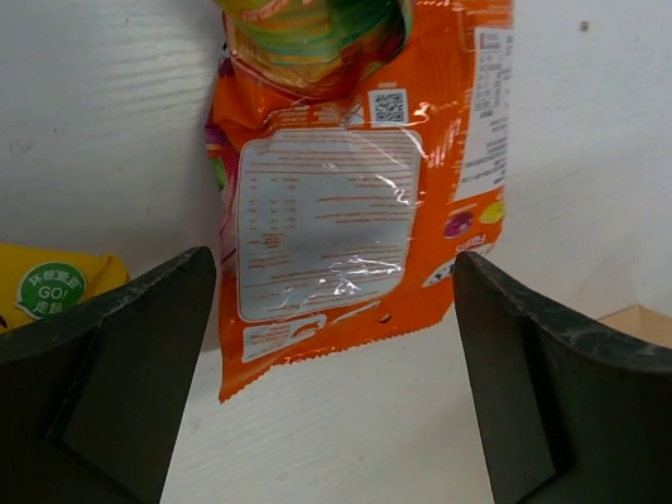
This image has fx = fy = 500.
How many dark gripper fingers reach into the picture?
Two
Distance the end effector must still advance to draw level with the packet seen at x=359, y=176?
About 28 mm.
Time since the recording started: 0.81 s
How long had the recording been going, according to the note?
0.81 s
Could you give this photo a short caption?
Gripper over colourful packets on a white surface
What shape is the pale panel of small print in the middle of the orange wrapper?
It is a rectangle with rounded corners.
